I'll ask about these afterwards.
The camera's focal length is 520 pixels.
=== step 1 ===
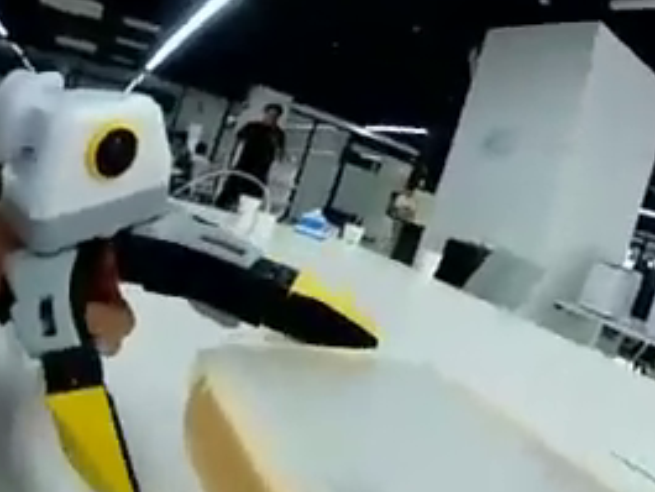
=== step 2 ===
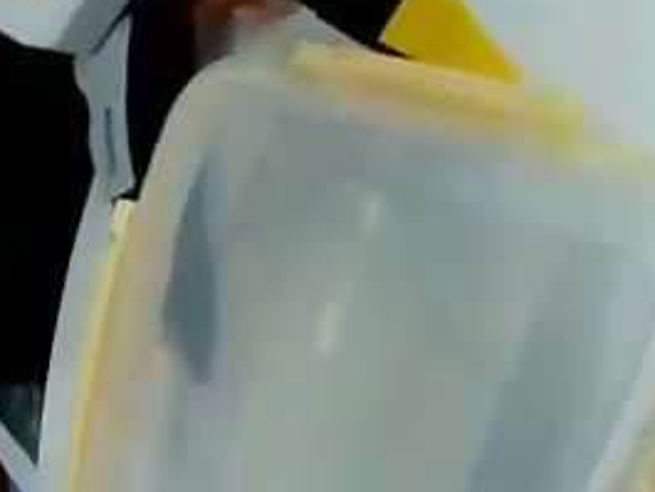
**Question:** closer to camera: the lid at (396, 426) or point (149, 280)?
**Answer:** Point (149, 280)

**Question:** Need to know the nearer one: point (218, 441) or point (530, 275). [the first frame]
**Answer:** Point (218, 441)

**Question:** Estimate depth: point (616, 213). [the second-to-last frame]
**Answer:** 312 centimetres

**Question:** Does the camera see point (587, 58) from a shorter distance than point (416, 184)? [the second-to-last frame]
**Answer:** Yes

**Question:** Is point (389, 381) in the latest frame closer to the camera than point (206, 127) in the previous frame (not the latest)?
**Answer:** Yes

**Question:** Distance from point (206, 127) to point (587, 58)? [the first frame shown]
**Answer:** 423 centimetres

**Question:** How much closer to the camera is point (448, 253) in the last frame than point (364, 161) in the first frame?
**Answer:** 515 centimetres

